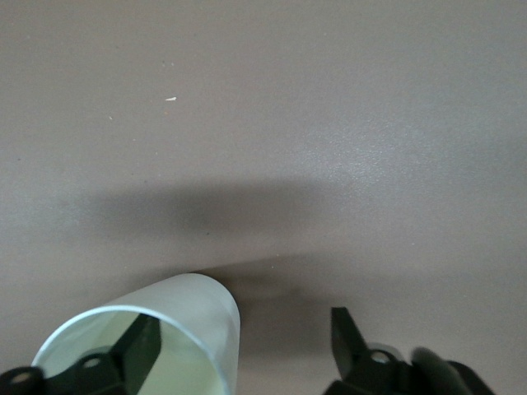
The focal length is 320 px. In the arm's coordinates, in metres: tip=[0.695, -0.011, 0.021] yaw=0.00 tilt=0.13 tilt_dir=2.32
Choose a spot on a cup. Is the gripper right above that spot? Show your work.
Cup: pixel (193, 308)
Where the gripper would land: (244, 314)
Gap right in the image ~ -0.014 m
Gap up in the image ~ 0.018 m
Image right, in the arm's axes = (cos(yaw), sin(yaw)) = (cos(0.00), sin(0.00)) = (1.000, 0.000)
Image up, in the arm's axes = (-sin(yaw), cos(yaw)) = (0.000, 1.000)
Move = gap right * image right + gap up * image up = -0.014 * (1.000, 0.000) + 0.018 * (0.000, 1.000) = (-0.014, 0.018) m
Target = tip + move = (0.695, -0.011) + (-0.014, 0.018) = (0.681, 0.007) m
Length of the move = sqrt((-0.014)**2 + 0.018**2) = 0.023 m
Lined up (within 0.02 m)? 0.023 >= 0.02, so no
